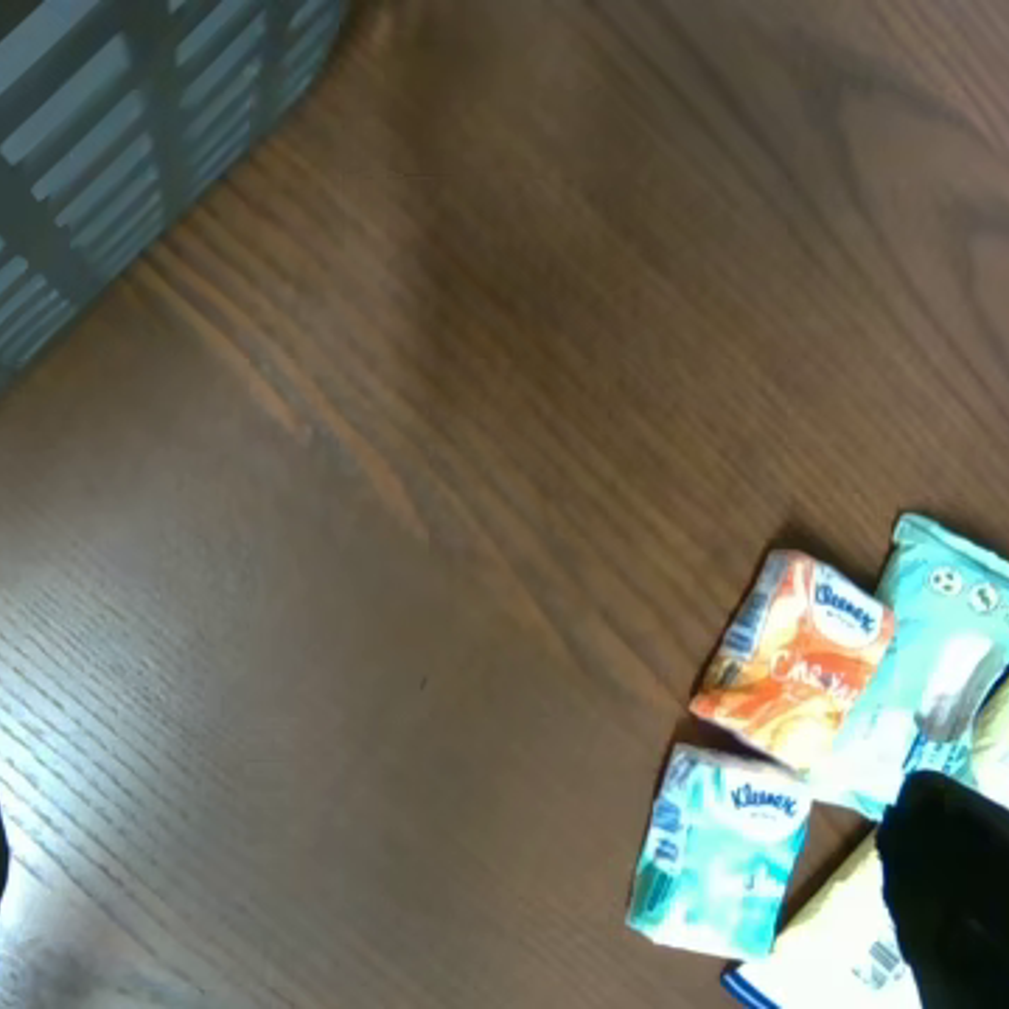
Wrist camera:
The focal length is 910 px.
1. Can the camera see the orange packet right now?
yes
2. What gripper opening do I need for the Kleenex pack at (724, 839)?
Around 2.2 in across.
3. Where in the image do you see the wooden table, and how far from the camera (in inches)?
(371, 421), 13.4 in
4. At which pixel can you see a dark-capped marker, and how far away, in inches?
No dark-capped marker in view, so I can't say.
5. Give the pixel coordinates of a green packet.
(948, 632)
